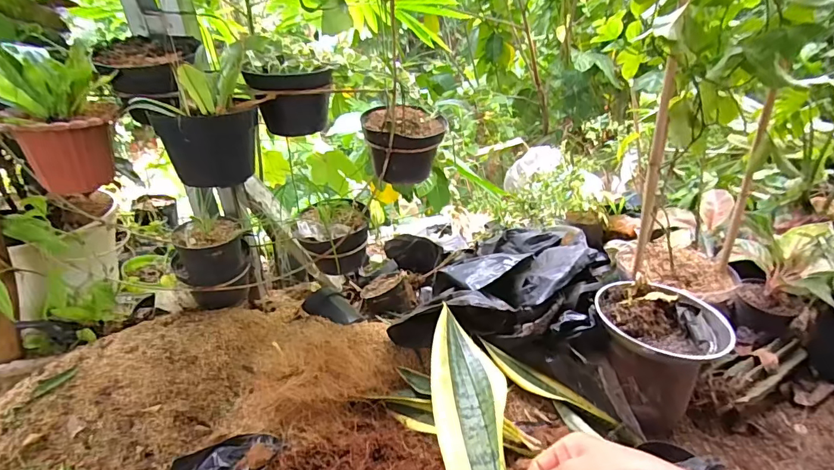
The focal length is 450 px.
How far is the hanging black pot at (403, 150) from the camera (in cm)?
93.8
